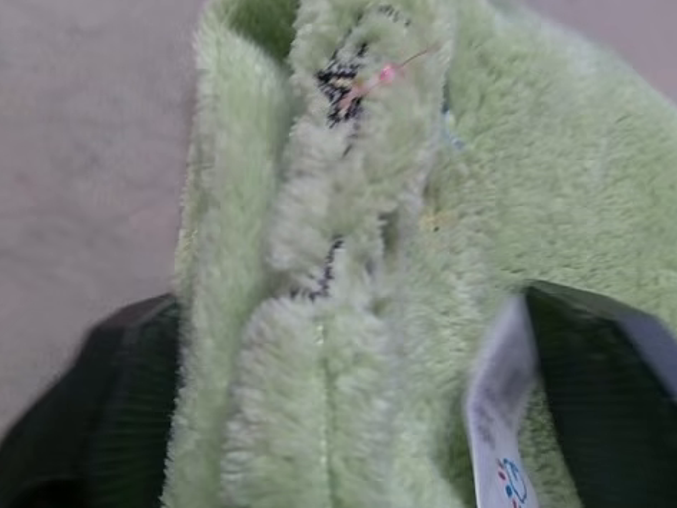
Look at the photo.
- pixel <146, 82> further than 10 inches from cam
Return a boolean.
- false
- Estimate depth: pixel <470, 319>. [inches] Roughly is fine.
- 4 inches
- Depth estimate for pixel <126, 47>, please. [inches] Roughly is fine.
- 5 inches
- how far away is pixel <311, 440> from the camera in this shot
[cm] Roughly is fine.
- 6 centimeters
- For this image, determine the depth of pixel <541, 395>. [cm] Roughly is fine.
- 10 centimeters
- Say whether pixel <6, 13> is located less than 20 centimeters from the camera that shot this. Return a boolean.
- true
